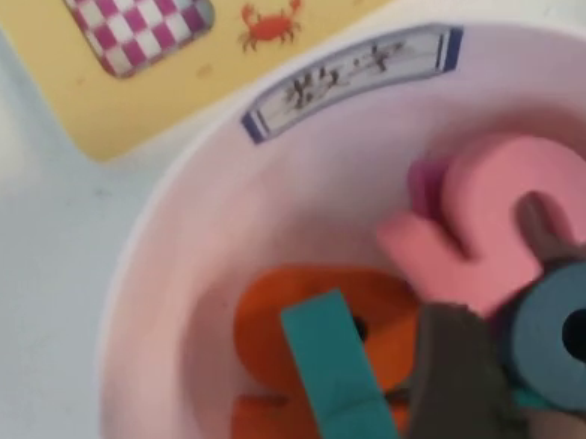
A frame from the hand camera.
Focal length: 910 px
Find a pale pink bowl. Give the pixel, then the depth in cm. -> (202, 220), 16.7 centimetres
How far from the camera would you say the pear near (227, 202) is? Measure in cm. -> no pear in view
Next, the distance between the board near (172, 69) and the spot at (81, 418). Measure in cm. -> approx. 7.3 centimetres
